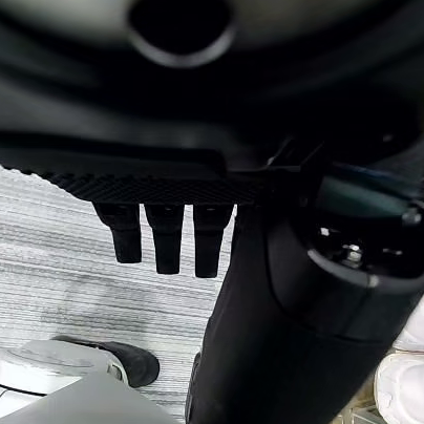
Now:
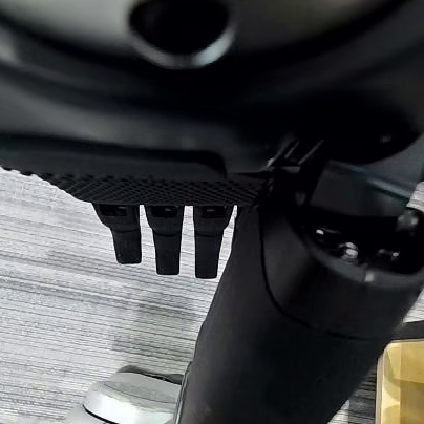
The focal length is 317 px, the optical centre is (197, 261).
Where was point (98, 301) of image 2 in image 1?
[21, 271]
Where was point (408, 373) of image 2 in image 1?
hidden
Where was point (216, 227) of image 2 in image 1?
on the gripper
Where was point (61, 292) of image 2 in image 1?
out of view
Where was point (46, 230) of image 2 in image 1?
out of view
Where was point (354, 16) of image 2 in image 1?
on the gripper
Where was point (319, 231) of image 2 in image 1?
on the gripper
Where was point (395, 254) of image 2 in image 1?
on the gripper
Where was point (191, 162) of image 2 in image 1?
on the gripper
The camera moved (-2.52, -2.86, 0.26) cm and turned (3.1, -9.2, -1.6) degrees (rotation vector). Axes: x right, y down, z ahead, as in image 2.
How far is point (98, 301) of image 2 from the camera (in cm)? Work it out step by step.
In image 1: (21, 271)
Lens distortion: small
With the camera's turn undone = (21, 271) rotated by (-3.1, 9.2, 1.6) degrees = (82, 283)
Disparity in y = 283 − 301 = -18 px
Pixels from centre = 283 − 261 = 22 px
Depth = (focal length × move down − pixels from centre × move ahead) ÷ disparity = (317 × (-2.86) − 22 × 0.26) ÷ (-18) = (-906.62 − 5.72) ÷ (-18) = -912.34 ÷ (-18) = 50.7 cm
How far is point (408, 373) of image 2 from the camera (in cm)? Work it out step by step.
In image 1: hidden, so can't triangulate
Depth by eye ≈ 44.3 cm
